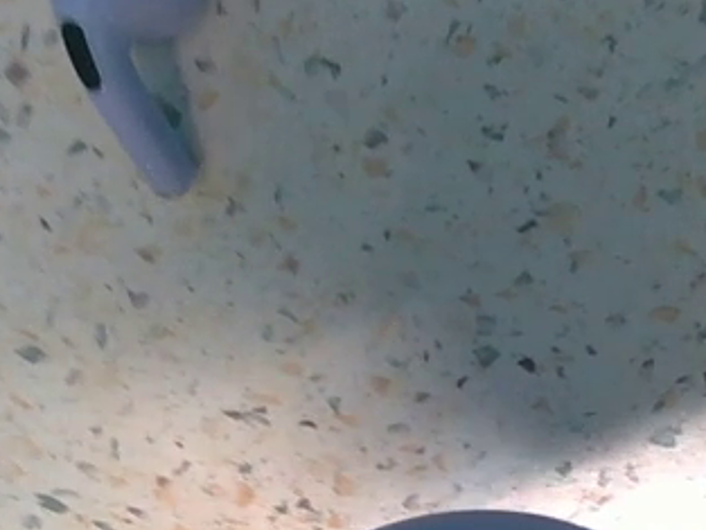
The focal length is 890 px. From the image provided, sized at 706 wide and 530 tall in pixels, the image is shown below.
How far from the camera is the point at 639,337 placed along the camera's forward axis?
0.362 feet

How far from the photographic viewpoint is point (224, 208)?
0.400 feet

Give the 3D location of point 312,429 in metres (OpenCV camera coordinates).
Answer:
(-0.006, 0.024, 0.129)

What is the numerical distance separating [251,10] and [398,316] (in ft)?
0.139

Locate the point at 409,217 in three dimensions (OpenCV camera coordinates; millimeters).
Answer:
(7, -6, 115)

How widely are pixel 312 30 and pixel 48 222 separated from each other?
0.048 m

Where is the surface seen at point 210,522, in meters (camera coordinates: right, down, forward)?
(-0.022, 0.040, 0.139)

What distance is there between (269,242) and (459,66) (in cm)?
3.5

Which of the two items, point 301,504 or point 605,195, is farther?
point 301,504

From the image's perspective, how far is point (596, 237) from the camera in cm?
10.8

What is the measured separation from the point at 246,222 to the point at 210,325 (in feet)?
0.055

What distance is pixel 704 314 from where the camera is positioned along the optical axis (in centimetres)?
10.7

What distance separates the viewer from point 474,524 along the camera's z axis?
0.273 feet

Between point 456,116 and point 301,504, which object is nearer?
point 456,116

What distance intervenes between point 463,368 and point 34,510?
3.05 inches

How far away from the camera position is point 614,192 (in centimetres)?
10.6

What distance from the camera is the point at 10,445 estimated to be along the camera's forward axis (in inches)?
5.72

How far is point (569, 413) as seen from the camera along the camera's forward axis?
11.6cm

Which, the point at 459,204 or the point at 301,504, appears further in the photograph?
the point at 301,504

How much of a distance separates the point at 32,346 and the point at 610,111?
9.0 centimetres

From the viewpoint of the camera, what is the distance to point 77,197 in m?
0.128
